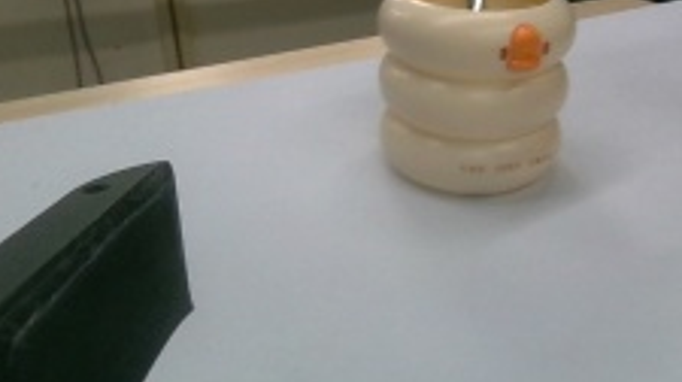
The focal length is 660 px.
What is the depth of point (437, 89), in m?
0.319
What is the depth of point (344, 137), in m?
0.400
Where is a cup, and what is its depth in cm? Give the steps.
Pixel: (477, 89)
Edge pixels: (380, 83), (568, 83)
Size in the image = 568 - 380 = 188 px
True size ≈ 9.7 cm
Depth = focal length · true size / size in the image = 660 · 9.7 / 188 = 34.1 cm
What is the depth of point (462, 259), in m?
0.298
